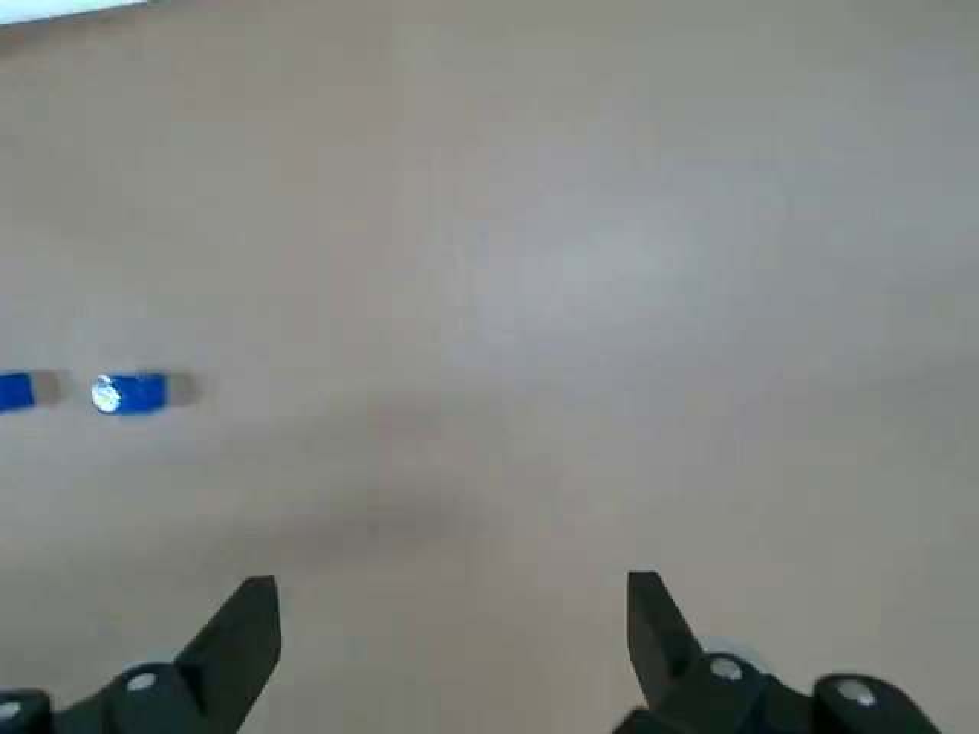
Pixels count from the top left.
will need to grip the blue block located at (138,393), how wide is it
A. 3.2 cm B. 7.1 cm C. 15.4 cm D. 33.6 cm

A.

